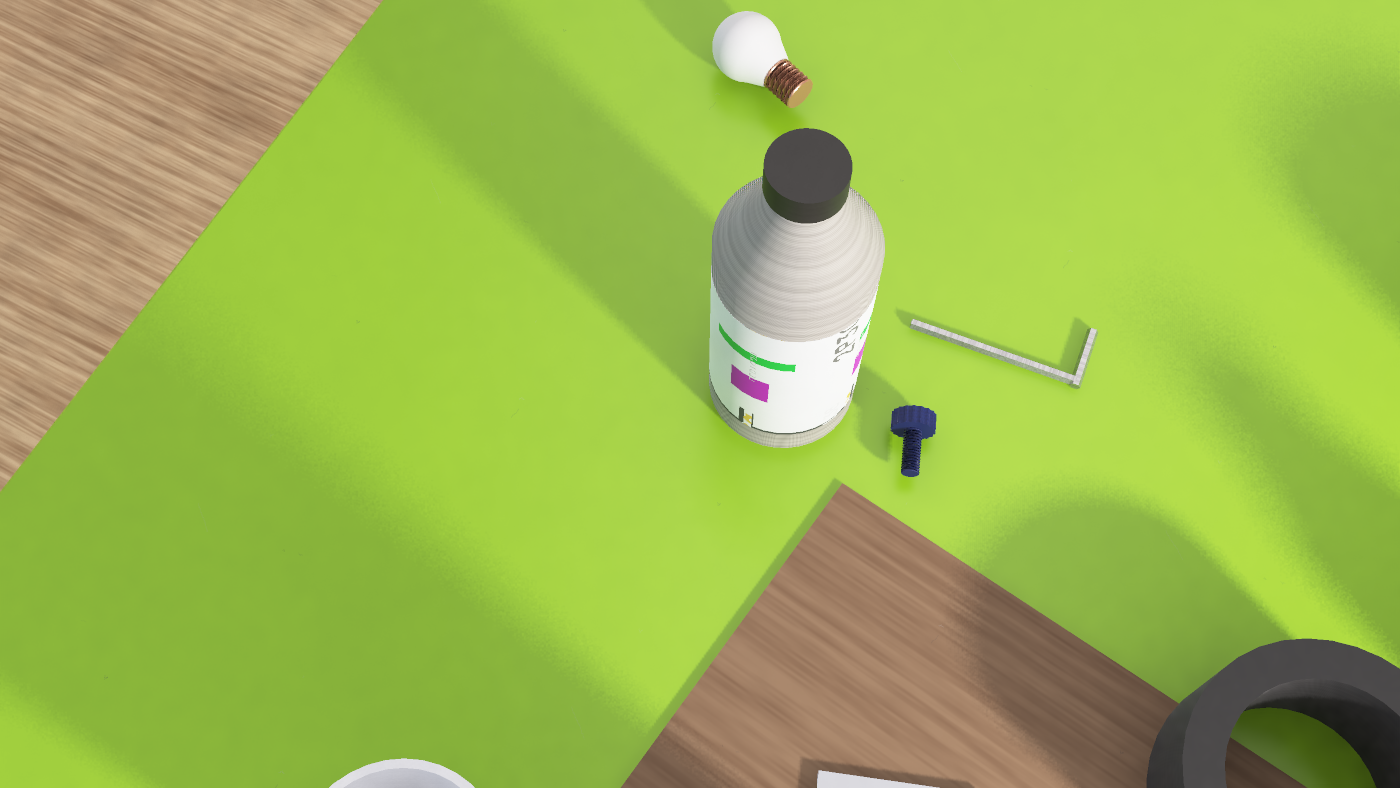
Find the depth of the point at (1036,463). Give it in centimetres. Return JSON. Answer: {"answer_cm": 64.9}
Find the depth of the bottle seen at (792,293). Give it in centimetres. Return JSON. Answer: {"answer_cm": 53.5}
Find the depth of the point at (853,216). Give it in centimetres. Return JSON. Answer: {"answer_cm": 53.1}
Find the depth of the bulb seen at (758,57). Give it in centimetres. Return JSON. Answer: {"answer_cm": 70.4}
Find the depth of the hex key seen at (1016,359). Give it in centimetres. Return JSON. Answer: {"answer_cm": 66.4}
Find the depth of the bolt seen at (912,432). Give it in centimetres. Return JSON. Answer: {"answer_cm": 64.1}
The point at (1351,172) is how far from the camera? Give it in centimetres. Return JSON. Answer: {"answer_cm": 71.0}
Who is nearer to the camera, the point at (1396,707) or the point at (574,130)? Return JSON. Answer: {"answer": "point at (1396,707)"}
